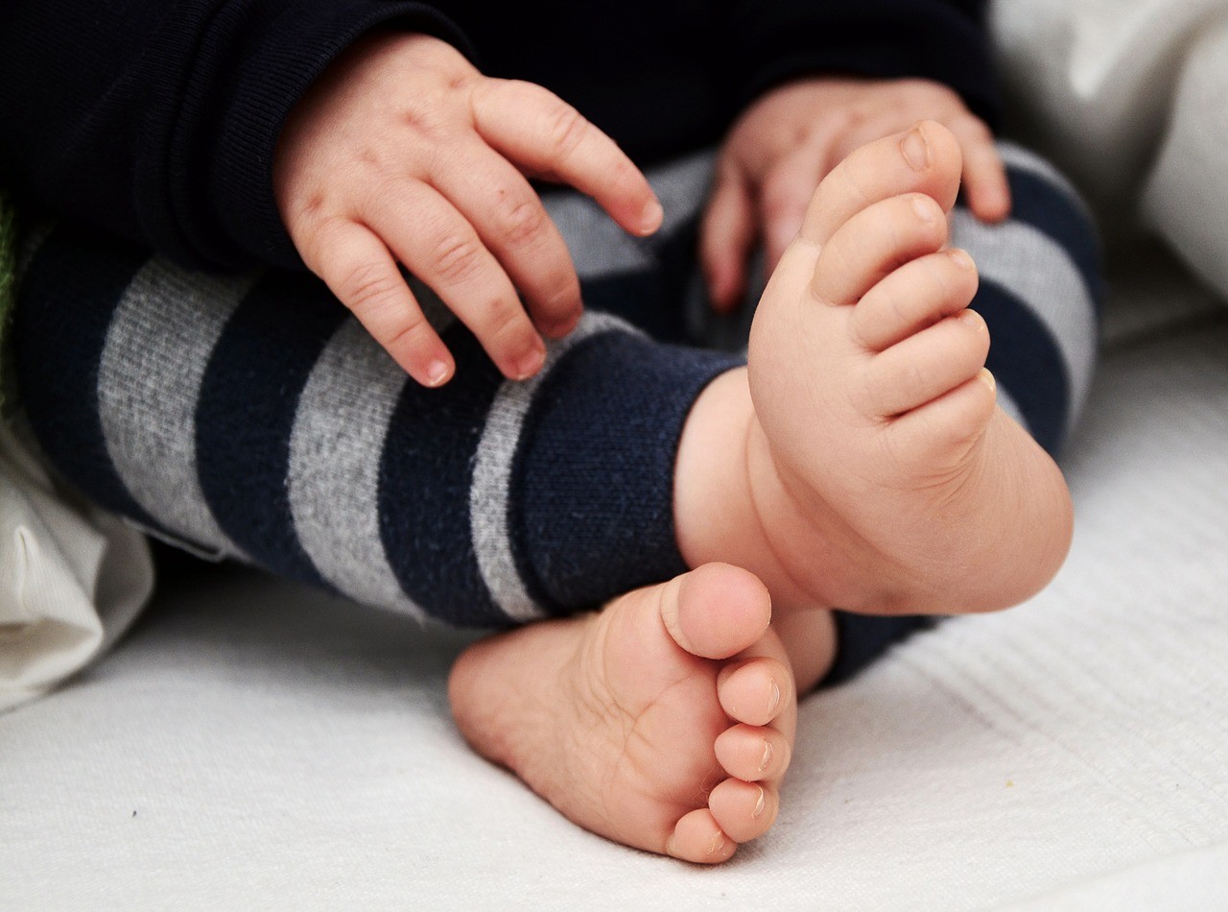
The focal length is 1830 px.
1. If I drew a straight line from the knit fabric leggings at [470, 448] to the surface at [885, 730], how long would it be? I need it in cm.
11.6 cm.
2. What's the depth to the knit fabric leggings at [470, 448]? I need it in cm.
42.0 cm.
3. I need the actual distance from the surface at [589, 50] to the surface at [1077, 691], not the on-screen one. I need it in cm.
24.7 cm.
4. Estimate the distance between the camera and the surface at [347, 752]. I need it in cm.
42.5 cm.
